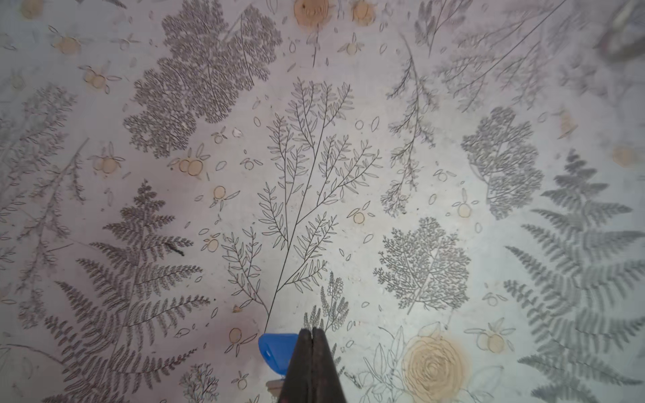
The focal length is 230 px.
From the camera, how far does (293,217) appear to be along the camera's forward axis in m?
0.153

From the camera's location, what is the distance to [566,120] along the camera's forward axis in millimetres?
161

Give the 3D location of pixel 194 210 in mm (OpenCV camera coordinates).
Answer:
(-81, -1, 154)

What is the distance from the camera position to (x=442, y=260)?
0.493ft

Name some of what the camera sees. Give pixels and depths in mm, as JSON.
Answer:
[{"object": "blue tag", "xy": [275, 348], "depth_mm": 130}]

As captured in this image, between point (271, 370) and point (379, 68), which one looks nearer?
point (271, 370)

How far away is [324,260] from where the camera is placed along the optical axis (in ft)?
0.493

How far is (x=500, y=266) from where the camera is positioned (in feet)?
0.492

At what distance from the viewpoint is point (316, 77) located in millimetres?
165

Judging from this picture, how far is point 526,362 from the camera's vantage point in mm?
143

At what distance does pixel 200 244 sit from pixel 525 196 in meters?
0.225

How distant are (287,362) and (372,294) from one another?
0.064 m

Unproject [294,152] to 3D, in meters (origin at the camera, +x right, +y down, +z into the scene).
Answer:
(-0.013, -0.039, 0.159)

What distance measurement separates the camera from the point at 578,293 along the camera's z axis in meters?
0.148

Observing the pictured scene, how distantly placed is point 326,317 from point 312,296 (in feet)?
0.048

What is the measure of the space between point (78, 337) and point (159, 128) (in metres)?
0.138
